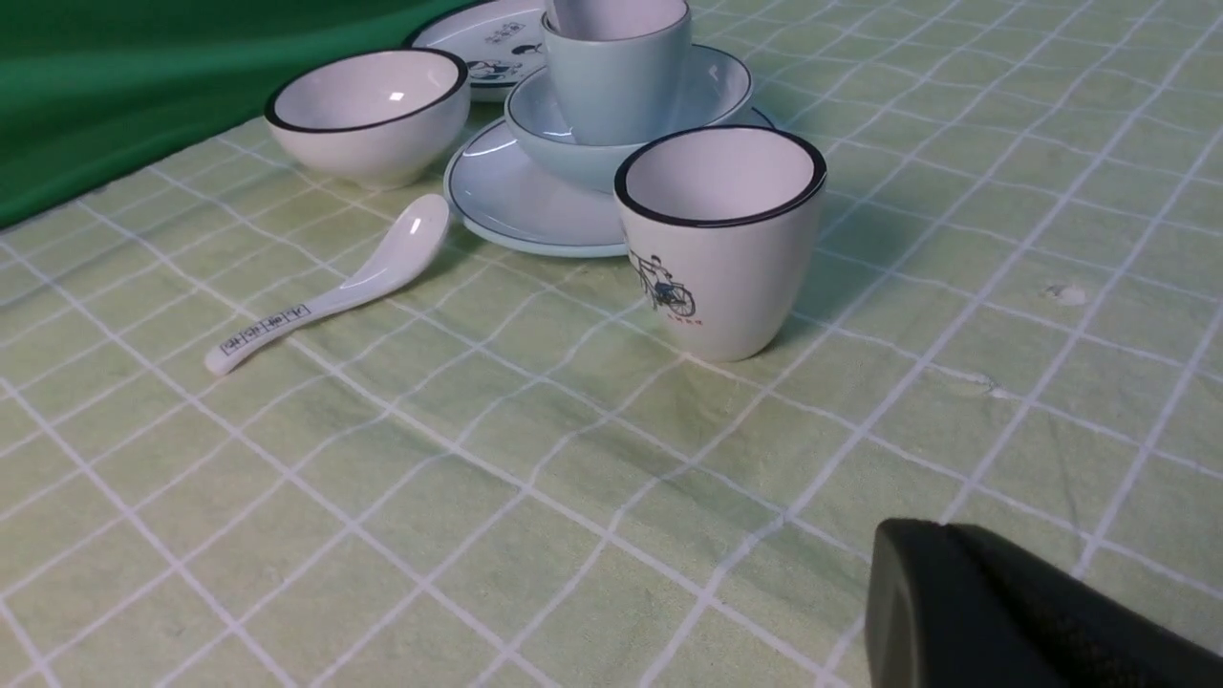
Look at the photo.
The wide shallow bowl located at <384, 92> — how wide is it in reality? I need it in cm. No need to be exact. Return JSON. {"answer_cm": 10}
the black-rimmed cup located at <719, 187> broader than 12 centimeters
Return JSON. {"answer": false}
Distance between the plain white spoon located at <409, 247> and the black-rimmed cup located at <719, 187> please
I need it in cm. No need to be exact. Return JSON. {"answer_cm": 16}
